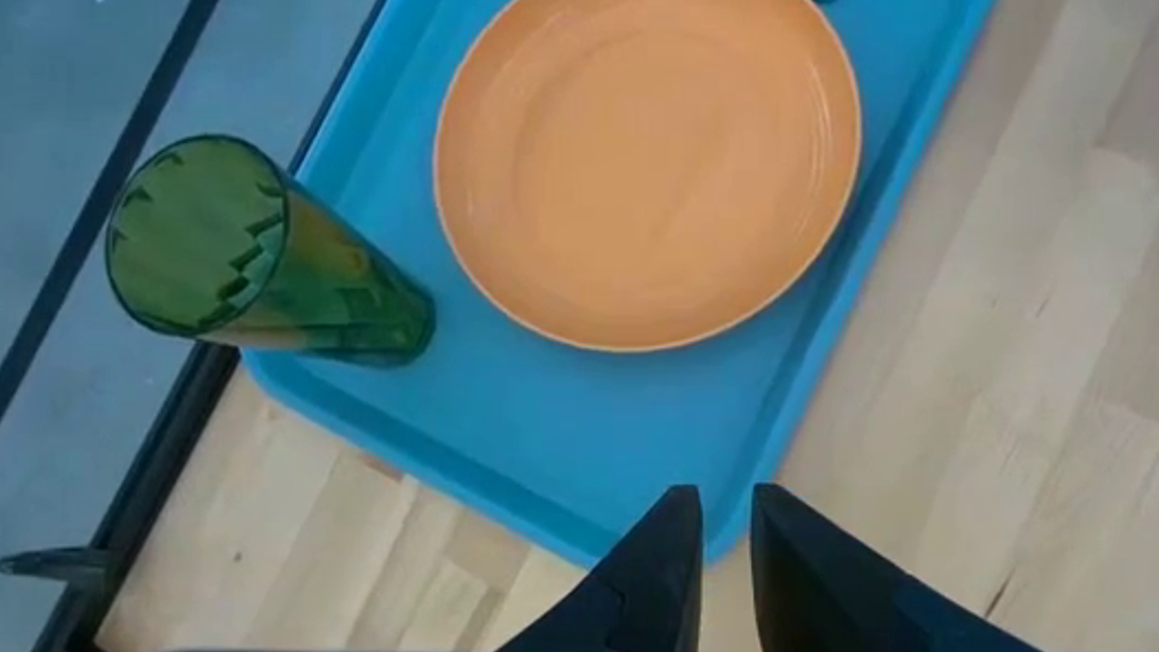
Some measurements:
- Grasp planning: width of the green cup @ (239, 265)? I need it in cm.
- Approximately 7.8 centimetres.
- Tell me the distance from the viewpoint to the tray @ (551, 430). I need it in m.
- Looks like 0.425 metres.
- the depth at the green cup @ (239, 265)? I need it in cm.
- The green cup @ (239, 265) sits about 35.6 centimetres away.
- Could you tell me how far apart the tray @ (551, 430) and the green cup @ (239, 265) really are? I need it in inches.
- About 7.3 inches.
